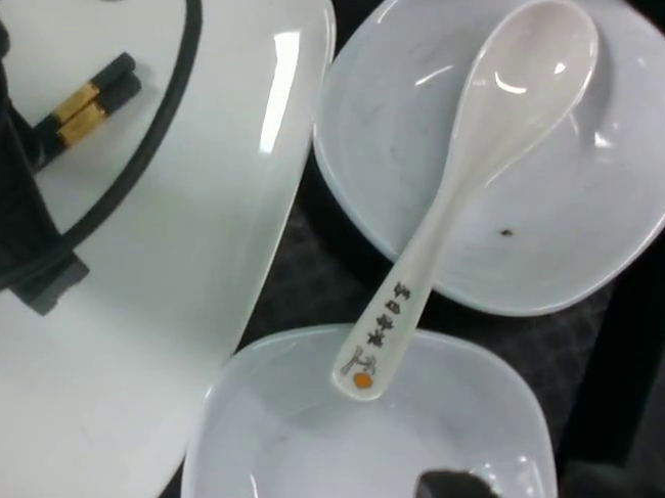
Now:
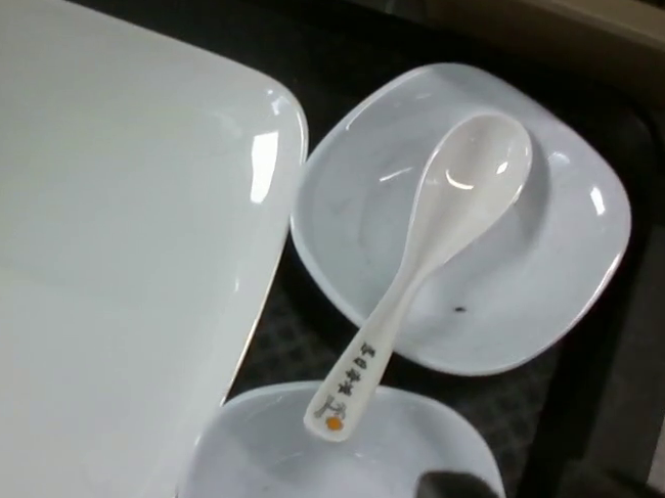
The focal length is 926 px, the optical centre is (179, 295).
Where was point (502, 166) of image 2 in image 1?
[561, 64]
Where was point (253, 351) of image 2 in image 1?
[270, 284]
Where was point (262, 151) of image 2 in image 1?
[282, 50]
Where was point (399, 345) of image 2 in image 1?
[437, 281]
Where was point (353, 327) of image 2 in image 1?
[385, 262]
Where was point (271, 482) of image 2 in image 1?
[289, 431]
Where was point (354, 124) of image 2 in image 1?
[390, 14]
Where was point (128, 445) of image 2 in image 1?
[130, 392]
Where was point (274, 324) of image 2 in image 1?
[293, 252]
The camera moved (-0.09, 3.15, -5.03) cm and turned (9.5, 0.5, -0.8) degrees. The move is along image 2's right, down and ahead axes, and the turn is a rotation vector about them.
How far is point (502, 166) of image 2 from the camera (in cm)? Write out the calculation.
Match in image 1: (561, 64)
Lens distortion: small
With the camera's turn undone = (561, 64) rotated by (-9.5, -0.5, 0.8) degrees = (544, 228)
Shift in y = 228 - 166 = 62 px
Pixels from centre = 228 - 295 = -67 px
Depth = (focal length · move down - pixels from centre · move ahead) / shift = (926 · 3.15 - (-67) · (-5.03)) / 62 = (2916.9 - 337.01) / 62 = 2579.89 / 62 = 41.6 cm
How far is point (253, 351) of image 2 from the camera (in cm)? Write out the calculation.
Match in image 1: (270, 284)
Lens distortion: small
With the camera's turn undone = (270, 284) rotated by (-9.5, -0.5, 0.8) degrees = (262, 440)
Shift in y = 440 - 351 = 89 px
Pixels from centre = 440 - 295 = 145 px
Depth = (focal length · move down - pixels from centre · move ahead) / shift = (926 · 3.15 - 145 · (-5.03)) / 89 = (2916.9 - (-729.35)) / 89 = 3646.25 / 89 = 41.0 cm
